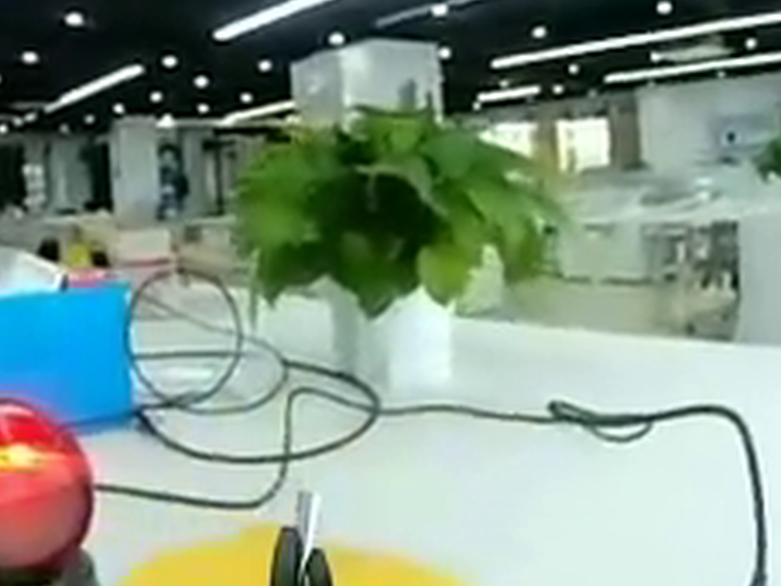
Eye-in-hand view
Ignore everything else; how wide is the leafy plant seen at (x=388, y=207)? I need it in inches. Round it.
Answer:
7 inches.
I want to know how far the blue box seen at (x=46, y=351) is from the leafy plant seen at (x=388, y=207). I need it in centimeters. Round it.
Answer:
36 centimeters.
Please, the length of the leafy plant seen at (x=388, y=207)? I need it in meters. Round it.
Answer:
0.32 meters.
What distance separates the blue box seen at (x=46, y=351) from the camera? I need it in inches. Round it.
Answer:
25 inches.
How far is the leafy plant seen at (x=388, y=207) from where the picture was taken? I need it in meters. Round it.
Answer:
0.72 meters.
